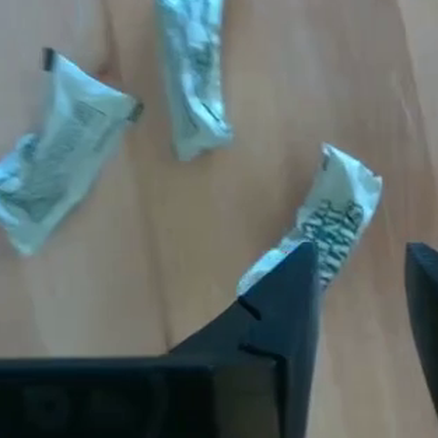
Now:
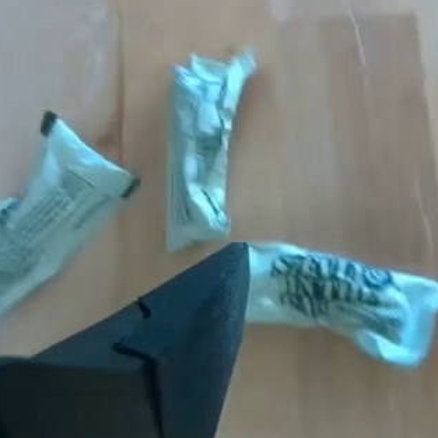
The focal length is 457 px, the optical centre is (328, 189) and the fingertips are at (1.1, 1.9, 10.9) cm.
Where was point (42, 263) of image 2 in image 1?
[72, 187]
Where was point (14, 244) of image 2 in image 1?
[45, 173]
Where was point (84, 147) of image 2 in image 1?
[88, 78]
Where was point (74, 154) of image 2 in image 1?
[81, 86]
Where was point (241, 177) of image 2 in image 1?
[234, 86]
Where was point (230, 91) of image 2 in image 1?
[212, 7]
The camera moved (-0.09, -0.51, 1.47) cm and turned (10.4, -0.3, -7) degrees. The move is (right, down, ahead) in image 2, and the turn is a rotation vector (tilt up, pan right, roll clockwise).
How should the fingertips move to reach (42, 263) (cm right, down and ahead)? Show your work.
In image 1: (72, 187)
Lens distortion: small
With the camera's turn undone = (72, 187) rotated by (-10.4, 0.3, 7) degrees = (70, 239)
Shift in x = 70 − 42 = 28 px
Pixels from centre = 70 − 328 = -258 px
Depth = (focal length × move right − pixels from centre × move ahead) / shift = (457 × (-0.09) − (-258) × 1.47) / 28 = (-41.13 − (-379.26)) / 28 = 338.13 / 28 = 12.1 cm
Right of the camera = (x − centre x) × depth / focal length = (42 − 328) × 12.1 / 457 = -7.6 cm
Down from the camera = (y − centre y) × depth / focal length = (263 − 189) × 12.1 / 457 = 2.0 cm
From the fingertips = (right, down, depth) − fingertips = (-7.6, 2.0, 12.1) − (1.1, 1.9, 10.9) = (-8.7, 0.1, 1.2) cm
If I closed now, would that point be between the fingertips? no
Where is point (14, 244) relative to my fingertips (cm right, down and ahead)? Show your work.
In image 1: (45, 173)
Lens distortion: small
With the camera's turn undone = (45, 173) rotated by (-10.4, 0.3, 7) degrees = (46, 222)
Shift in x = 46 − 14 = 32 px
Pixels from centre = 46 − 328 = -282 px
Depth = (focal length × move right − pixels from centre × move ahead) / shift = (457 × (-0.09) − (-282) × 1.47) / 32 = (-41.13 − (-414.54)) / 32 = 373.41 / 32 = 11.7 cm
Right of the camera = (x − centre x) × depth / focal length = (14 − 328) × 11.7 / 457 = -8.0 cm
Down from the camera = (y − centre y) × depth / focal length = (244 − 189) × 11.7 / 457 = 1.4 cm
From the fingertips = (right, down, depth) − fingertips = (-8.0, 1.4, 11.7) − (1.1, 1.9, 10.9) = (-9.1, -0.5, 0.8) cm
If I closed now, would that point be between the fingertips? no
